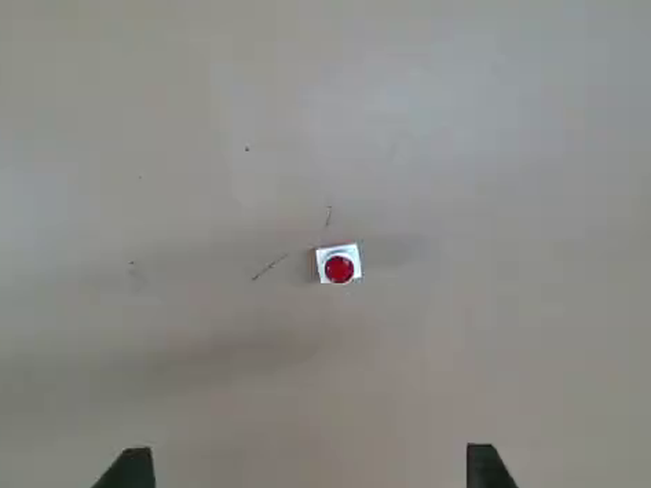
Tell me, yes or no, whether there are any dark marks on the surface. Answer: Yes, there are a few small dark marks on the surface.
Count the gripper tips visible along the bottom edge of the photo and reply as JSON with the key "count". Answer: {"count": 2}
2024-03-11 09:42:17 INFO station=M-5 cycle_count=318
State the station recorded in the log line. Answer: M-5
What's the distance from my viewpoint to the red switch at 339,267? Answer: 43.9 cm
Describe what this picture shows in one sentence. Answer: A small, squarish white part with a round red top sits on a plain beige surface, with dark gripper tips at the bottom edge.
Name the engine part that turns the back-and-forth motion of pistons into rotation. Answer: The crankshaft
